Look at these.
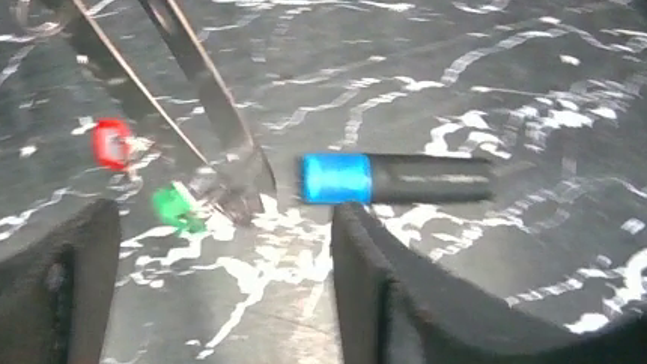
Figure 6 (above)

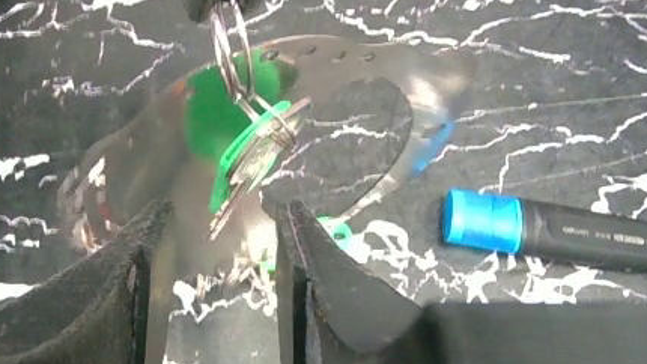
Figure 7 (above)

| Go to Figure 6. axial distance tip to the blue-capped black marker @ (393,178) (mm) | 121 |
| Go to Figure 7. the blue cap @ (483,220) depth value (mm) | 299 |
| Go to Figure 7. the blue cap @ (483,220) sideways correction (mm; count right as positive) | 113 |
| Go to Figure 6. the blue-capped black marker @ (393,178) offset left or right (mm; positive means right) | 81 |
